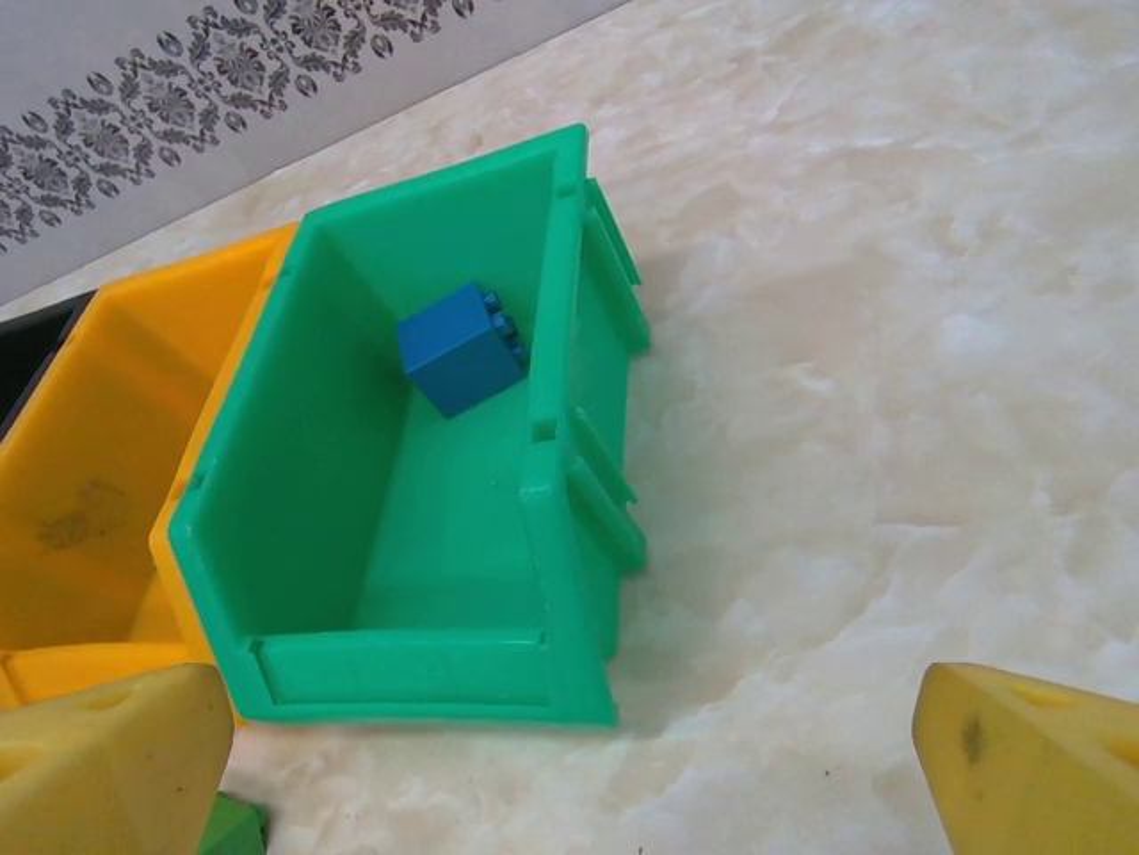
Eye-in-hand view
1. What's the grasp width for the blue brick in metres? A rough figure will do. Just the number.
0.05
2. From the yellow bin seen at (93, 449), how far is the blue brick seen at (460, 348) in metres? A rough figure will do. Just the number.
0.17
